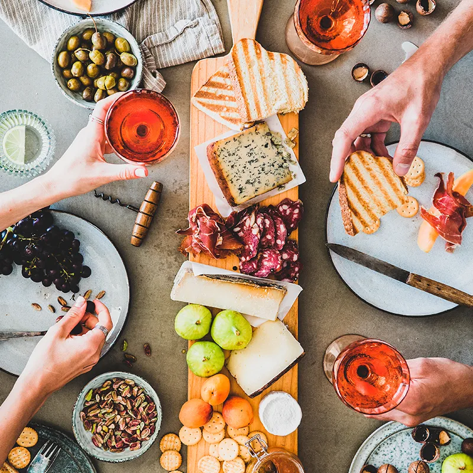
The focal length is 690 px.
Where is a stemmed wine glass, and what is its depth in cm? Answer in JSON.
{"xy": [366, 373], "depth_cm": 82.9}
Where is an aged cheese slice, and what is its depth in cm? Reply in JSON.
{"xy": [230, 294], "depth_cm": 88.5}
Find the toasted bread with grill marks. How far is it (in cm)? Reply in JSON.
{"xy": [368, 191], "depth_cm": 88.4}
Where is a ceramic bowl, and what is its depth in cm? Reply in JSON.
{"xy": [87, 435], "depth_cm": 88.3}
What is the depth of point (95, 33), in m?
0.856
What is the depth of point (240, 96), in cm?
88.3
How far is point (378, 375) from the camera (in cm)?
82.2
